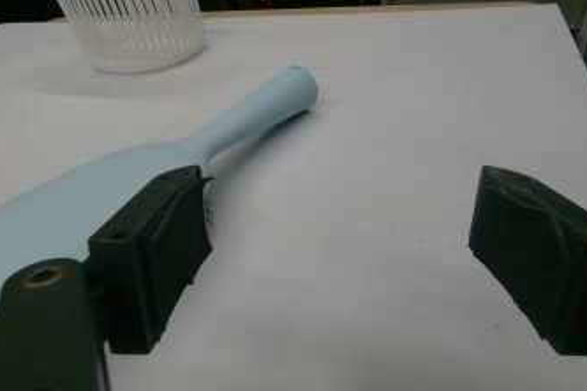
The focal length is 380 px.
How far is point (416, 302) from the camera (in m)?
0.146
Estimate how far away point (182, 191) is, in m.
0.086
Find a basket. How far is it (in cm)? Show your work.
Position in the image: (131, 7)
Edge pixels: (69, 20), (201, 20)
Span in pixels = 201 − 69 = 132 px
Actual span ≈ 11.8 cm
Depth = focal length × actual span / span in pixels = 380 × 11.8 / 132 = 34.0 cm
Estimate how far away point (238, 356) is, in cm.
13.7
